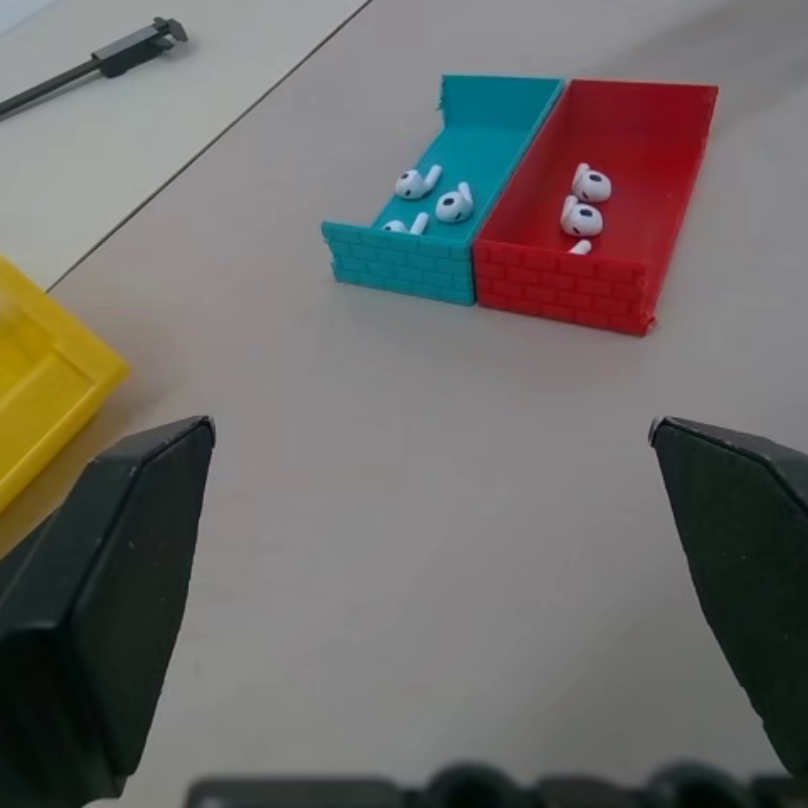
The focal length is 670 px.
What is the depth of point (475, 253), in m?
0.263
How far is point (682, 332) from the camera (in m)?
0.248
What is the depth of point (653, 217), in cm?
29.0
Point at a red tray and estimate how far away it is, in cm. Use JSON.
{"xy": [559, 285], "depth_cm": 25.3}
